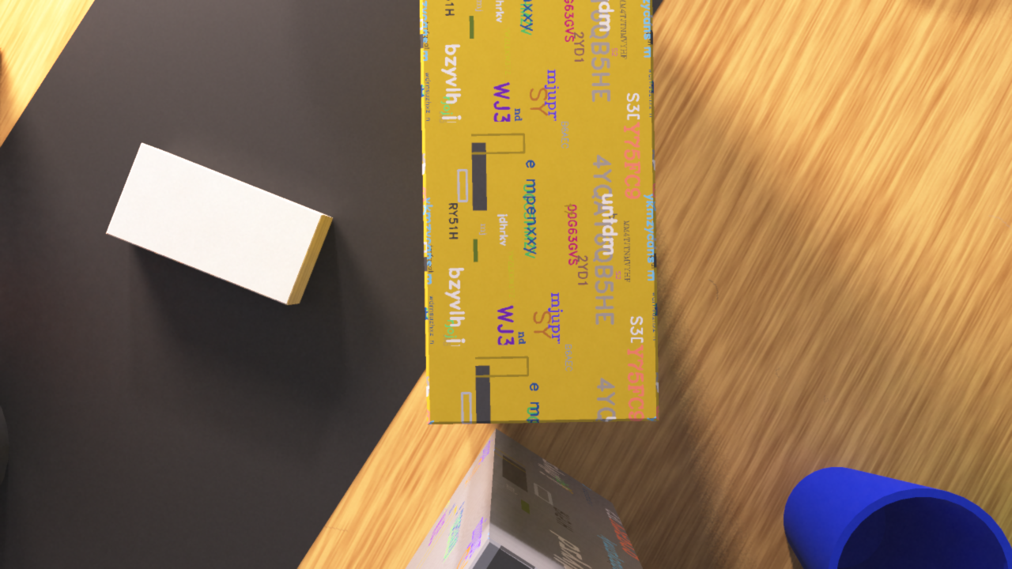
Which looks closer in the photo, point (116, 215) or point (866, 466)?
point (116, 215)

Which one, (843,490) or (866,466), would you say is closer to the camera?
(843,490)

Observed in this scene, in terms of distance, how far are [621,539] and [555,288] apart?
157 millimetres

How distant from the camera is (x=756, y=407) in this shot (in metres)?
0.522

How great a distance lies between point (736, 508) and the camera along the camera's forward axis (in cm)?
52.2

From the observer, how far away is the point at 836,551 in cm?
41.4

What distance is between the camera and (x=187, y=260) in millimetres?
491

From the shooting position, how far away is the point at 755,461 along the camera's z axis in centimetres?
52.2

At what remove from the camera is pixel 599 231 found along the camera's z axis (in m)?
0.316

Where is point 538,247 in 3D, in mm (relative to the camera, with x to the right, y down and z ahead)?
(9, -10, 316)

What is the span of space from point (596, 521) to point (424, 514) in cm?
10.6

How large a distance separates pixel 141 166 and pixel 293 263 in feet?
0.245

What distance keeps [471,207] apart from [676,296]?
0.733 ft

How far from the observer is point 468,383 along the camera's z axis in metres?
0.317

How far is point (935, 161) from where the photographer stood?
521 mm

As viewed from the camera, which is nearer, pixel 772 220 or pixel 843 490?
pixel 843 490

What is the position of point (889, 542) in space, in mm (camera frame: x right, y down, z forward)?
(165, 111, 511)

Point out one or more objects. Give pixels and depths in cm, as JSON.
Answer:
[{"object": "block", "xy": [219, 225], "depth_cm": 49.1}]
